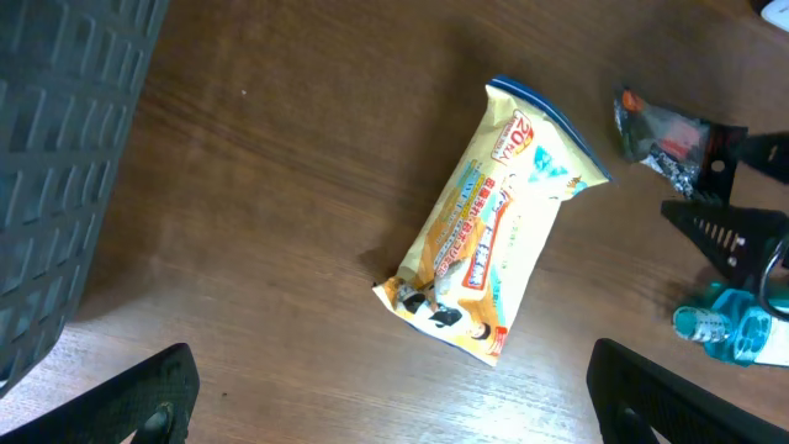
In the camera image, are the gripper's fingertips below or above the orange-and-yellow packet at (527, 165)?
below
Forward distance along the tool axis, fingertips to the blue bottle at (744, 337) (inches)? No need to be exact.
8
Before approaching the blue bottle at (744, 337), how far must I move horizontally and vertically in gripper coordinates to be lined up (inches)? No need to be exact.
right by 13 and down by 7
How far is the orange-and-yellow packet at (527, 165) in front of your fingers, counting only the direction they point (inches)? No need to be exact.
9
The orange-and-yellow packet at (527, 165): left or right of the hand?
right
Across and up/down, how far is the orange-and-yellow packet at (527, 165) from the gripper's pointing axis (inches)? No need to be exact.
right by 4 and down by 1
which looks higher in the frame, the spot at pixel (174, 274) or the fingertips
the spot at pixel (174, 274)
